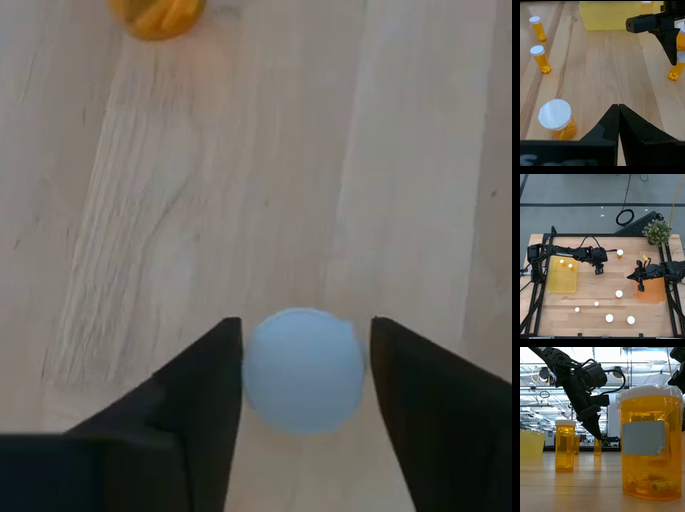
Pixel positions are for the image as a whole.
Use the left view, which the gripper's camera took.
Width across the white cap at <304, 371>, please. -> 2.5 cm
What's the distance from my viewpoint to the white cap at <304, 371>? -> 9.4 cm
